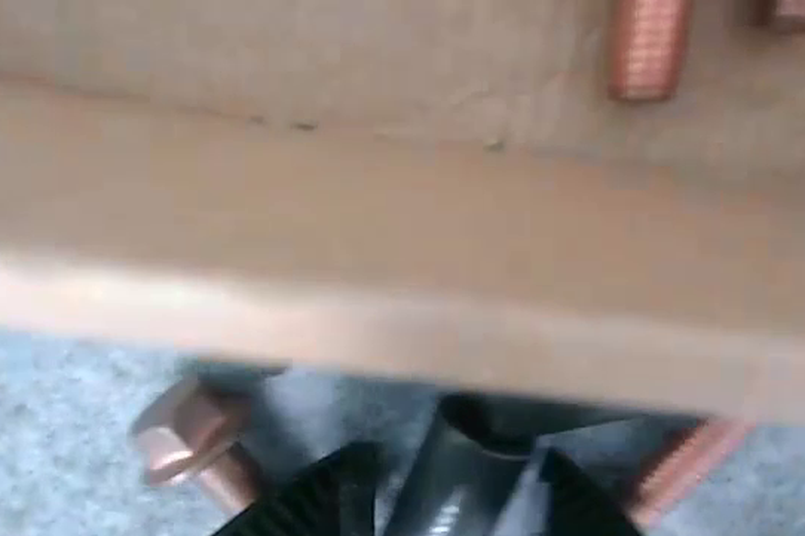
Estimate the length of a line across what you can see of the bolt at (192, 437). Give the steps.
Physical span ≈ 1.9 cm
Opposite edges: (138, 418), (251, 459)
Apparent span = √((251 - 138)² + (459 - 418)²) = 120 px
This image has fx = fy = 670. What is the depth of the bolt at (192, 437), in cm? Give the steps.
Depth = focal length × physical span / apparent span = 670 × 1.9 / 120 = 10.6 cm
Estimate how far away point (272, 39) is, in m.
0.086
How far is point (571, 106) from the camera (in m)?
0.089
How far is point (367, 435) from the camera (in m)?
0.113
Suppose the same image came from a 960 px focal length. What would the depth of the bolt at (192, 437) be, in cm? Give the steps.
Depth = focal length × physical span / apparent span = 960 × 1.9 / 120 = 15.2 cm
